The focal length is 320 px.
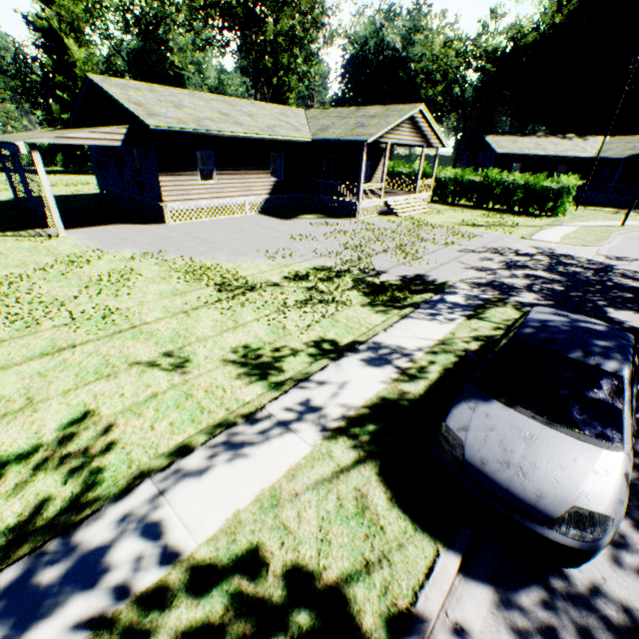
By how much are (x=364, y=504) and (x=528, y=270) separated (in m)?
12.2

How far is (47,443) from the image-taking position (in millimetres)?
4547

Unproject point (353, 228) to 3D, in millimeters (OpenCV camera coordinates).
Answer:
(1969, -5223, 18266)

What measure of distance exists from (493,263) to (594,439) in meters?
11.2

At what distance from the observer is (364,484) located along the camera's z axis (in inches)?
161

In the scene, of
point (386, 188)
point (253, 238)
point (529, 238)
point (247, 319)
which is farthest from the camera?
point (386, 188)

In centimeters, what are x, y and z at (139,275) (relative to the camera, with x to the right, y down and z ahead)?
(-585, -144, 1037)

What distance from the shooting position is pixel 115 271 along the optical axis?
10656 mm

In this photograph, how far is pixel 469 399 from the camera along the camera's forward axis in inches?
165

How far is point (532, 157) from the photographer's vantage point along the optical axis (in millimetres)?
35469

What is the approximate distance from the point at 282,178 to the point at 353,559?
2170 centimetres

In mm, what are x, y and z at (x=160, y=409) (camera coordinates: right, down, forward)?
(-2601, 1476, 5219)

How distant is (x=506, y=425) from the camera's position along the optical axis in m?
3.81

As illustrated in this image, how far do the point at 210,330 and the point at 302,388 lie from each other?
305cm

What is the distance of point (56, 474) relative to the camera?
4137mm

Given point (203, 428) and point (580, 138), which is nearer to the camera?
point (203, 428)

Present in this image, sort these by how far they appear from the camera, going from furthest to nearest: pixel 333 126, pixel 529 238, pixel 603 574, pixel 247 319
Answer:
pixel 333 126, pixel 529 238, pixel 247 319, pixel 603 574

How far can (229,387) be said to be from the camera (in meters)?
5.77

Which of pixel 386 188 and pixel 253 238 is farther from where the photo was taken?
pixel 386 188

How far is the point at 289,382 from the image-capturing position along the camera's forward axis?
5797mm

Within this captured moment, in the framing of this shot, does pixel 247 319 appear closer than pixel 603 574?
No

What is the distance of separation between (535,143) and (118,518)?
157ft

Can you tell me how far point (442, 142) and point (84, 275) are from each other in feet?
82.5
